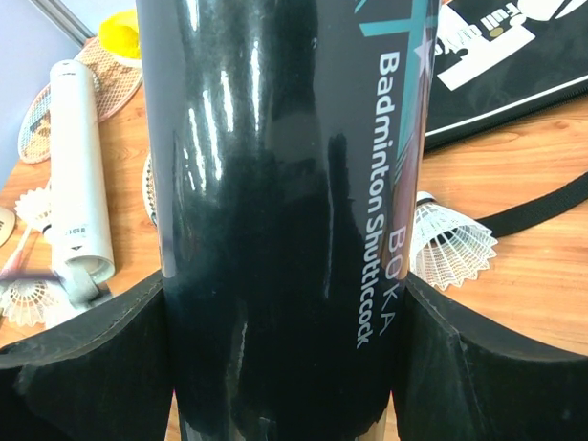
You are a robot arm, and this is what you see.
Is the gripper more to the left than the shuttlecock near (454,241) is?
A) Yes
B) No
A

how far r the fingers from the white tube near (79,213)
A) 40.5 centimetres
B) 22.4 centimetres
A

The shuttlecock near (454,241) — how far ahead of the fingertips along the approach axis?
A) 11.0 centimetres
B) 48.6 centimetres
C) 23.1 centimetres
A

